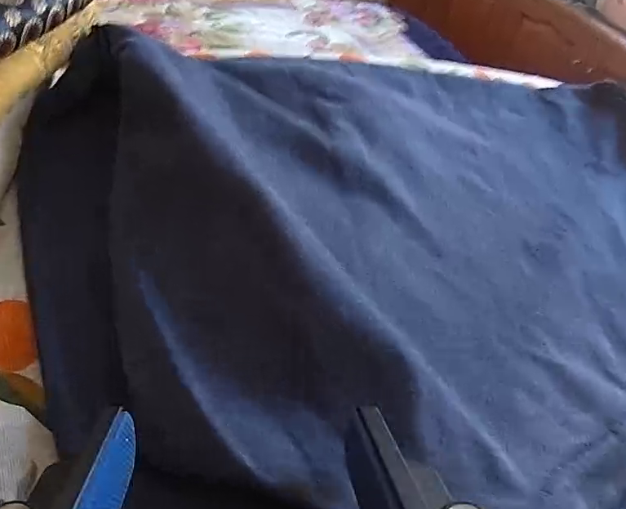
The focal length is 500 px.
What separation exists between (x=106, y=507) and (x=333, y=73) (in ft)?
0.840

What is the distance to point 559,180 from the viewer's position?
0.305 meters

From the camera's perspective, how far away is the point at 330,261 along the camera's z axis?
16.2 cm

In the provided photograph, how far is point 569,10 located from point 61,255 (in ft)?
5.392

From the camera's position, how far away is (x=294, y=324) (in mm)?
151

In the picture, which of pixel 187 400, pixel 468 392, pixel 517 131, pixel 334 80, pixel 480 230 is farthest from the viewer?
pixel 517 131

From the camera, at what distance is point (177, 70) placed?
0.684ft

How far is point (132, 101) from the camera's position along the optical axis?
19.2 centimetres

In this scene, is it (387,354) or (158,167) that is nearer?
(387,354)

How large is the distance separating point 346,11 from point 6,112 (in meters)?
1.323

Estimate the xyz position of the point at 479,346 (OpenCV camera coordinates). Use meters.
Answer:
(0.065, 0.034, 0.187)

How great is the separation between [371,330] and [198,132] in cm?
9.6

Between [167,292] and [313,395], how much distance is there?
0.181ft

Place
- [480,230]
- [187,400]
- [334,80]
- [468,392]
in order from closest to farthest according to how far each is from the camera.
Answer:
[187,400] → [468,392] → [480,230] → [334,80]

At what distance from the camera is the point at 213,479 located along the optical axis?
123 millimetres

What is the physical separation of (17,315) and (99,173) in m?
0.070

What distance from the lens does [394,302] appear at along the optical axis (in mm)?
186

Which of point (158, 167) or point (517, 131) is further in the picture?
point (517, 131)

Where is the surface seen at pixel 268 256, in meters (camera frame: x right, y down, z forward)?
(-0.014, 0.000, 0.159)

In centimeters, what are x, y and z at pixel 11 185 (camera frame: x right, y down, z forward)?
(-13.2, -3.4, 19.5)

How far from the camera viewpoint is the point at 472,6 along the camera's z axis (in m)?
1.658

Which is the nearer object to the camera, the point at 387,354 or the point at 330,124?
the point at 387,354

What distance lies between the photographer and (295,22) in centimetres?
114.8
